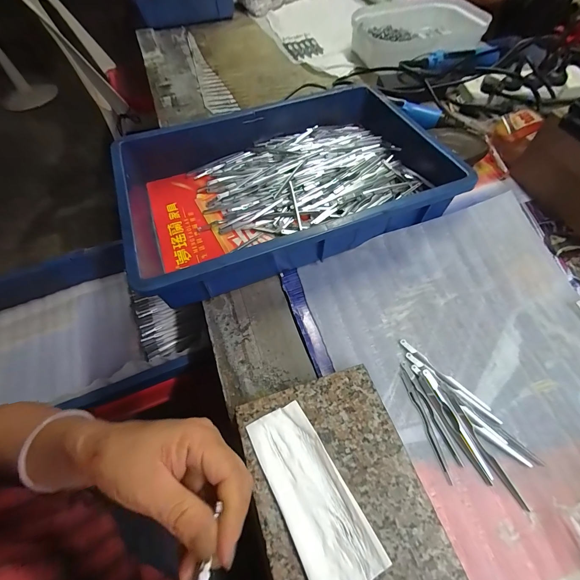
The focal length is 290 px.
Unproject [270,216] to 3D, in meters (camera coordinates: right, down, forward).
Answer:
(-0.028, -0.107, 0.427)

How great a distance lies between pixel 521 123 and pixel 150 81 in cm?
78.0

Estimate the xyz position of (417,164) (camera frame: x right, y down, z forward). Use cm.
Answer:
(19.4, -19.1, 44.6)

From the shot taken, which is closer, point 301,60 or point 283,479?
point 283,479

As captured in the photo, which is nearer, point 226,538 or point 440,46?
point 226,538

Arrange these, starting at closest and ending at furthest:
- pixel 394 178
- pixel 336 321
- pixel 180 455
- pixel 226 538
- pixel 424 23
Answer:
pixel 226 538, pixel 180 455, pixel 336 321, pixel 394 178, pixel 424 23

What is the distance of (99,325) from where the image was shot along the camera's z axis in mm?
556

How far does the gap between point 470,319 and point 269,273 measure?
24.9 centimetres

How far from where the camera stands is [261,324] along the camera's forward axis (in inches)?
13.94

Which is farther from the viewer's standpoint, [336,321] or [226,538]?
[336,321]

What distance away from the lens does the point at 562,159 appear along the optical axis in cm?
40.8

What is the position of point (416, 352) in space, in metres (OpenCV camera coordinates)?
(0.140, 0.069, 0.324)

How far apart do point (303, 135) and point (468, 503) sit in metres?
0.531

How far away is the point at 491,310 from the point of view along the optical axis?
1.159ft

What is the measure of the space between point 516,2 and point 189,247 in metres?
1.643

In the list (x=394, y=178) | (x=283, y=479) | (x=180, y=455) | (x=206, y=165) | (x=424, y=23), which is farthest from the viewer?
(x=424, y=23)

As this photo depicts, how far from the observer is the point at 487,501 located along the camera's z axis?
0.841 ft

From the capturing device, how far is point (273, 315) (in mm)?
359

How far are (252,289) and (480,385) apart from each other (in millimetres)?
277

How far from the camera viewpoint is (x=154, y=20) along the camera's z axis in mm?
862

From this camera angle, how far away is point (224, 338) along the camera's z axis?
344 mm

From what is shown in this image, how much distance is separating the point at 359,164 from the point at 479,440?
38.9 centimetres

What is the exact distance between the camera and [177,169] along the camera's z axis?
492mm
